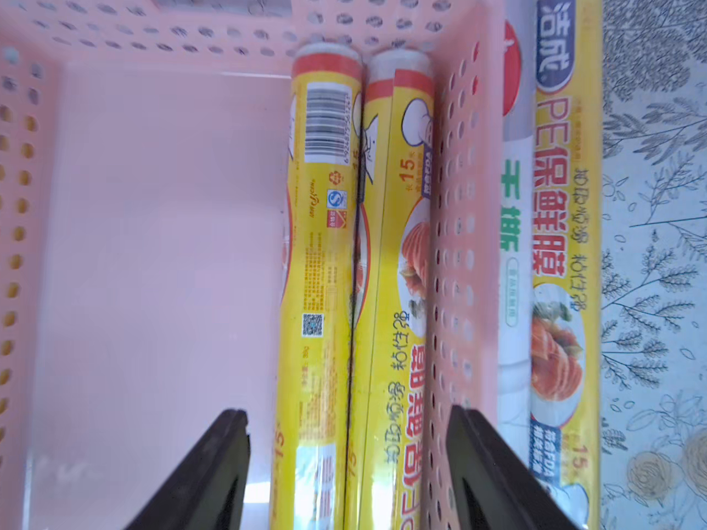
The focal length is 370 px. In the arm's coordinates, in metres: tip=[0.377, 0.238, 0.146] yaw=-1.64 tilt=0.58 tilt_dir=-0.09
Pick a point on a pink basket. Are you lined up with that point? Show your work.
Pink basket: at (72, 307)
Going straight down, the gripper lands at: (344, 356)
Offset right in the picture ~ -0.161 m
Offset up in the picture ~ 0.019 m
Picture right, in the arm's axes = (cos(yaw), sin(yaw)) = (cos(-1.64), sin(-1.64)) = (-0.069, -0.998)
Picture up, in the arm's axes = (-sin(yaw), cos(yaw)) = (0.998, -0.069)
Move = offset right * picture right + offset up * picture up = -0.161 * (-0.069, -0.998) + 0.019 * (0.998, -0.069) = (0.030, 0.159) m
Goal = tip + move = (0.377, 0.238) + (0.030, 0.159) = (0.407, 0.397) m
Distance to move = sqrt(0.030**2 + 0.159**2) = 0.162 m
Lined up (within 0.02 m)? 0.162 >= 0.02, so no
